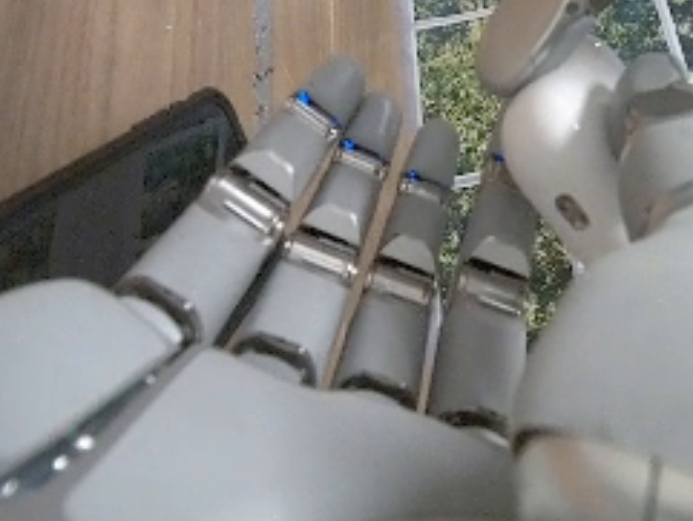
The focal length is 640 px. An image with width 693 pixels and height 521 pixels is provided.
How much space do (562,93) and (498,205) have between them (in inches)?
0.99

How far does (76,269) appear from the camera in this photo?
0.212m

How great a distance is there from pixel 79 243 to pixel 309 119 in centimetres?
11.3

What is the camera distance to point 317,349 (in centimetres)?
11.6

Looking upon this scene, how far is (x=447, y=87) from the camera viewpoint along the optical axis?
0.649 m

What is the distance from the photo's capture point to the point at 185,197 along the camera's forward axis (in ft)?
0.884

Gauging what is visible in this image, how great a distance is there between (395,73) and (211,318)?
1.847 feet

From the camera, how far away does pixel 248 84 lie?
0.365m

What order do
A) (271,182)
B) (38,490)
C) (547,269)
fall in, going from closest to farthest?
(38,490) → (271,182) → (547,269)

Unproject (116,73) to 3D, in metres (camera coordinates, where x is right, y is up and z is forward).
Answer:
(-0.090, 0.070, 0.269)

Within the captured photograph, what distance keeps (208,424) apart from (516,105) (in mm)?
92

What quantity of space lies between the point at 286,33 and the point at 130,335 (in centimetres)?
37.1

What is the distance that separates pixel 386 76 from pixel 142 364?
0.560 metres

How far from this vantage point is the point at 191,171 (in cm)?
27.5

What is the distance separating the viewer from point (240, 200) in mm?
120

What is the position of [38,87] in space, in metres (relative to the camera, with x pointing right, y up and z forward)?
(-0.103, 0.055, 0.232)

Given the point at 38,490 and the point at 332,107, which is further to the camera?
the point at 332,107

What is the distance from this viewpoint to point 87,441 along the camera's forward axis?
0.066 metres

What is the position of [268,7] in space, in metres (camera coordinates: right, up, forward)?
(-0.046, 0.147, 0.406)

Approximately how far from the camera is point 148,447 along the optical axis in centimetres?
6.7

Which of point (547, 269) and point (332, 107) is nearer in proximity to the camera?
point (332, 107)

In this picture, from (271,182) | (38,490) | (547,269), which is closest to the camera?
(38,490)
